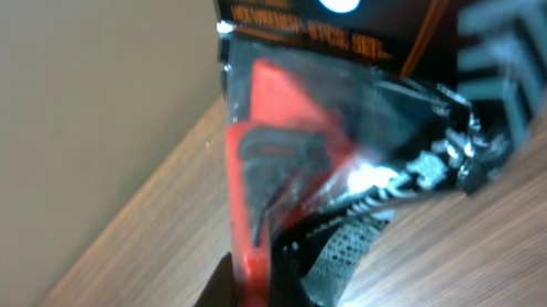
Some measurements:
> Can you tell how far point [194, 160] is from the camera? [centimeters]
39.6
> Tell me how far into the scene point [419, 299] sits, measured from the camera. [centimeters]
25.3
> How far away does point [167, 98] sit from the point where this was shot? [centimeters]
36.8
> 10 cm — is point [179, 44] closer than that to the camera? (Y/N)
N.
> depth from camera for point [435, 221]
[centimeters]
25.3
